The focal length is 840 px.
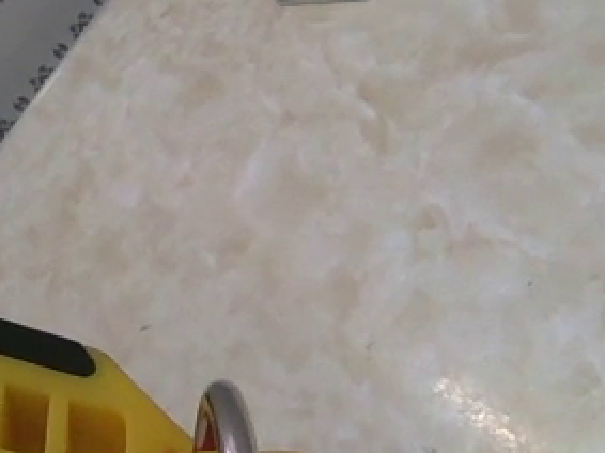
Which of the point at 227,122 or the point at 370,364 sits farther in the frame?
the point at 227,122

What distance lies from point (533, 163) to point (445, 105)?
6.2 centimetres

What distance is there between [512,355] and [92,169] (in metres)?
0.33

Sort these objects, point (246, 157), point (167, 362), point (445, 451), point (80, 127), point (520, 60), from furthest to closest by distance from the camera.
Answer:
1. point (80, 127)
2. point (246, 157)
3. point (167, 362)
4. point (520, 60)
5. point (445, 451)

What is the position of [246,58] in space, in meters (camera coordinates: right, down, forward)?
(-0.036, -0.109, 0.541)

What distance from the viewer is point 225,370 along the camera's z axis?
1.459 ft

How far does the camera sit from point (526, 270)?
381 millimetres

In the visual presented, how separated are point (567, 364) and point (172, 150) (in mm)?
288

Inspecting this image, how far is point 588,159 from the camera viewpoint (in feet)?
1.27

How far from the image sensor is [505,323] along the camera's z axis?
0.38 m

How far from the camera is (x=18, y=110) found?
2.417 feet

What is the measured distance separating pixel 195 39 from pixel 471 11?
0.20 meters

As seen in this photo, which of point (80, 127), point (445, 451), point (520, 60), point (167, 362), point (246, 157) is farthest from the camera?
point (80, 127)

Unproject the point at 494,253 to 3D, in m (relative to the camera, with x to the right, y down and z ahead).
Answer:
(0.087, 0.012, 0.393)

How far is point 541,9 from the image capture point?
17.12 inches

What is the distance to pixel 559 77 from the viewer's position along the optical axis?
1.355ft

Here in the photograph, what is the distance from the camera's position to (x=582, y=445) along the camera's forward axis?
0.34 meters

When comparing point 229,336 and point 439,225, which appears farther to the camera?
point 229,336

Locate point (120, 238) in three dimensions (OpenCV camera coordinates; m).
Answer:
(-0.116, 0.007, 0.533)

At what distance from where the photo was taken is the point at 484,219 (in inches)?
15.88

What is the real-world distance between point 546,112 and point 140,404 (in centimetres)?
31.5

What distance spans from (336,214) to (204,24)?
0.677 feet

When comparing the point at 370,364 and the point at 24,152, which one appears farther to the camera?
the point at 24,152
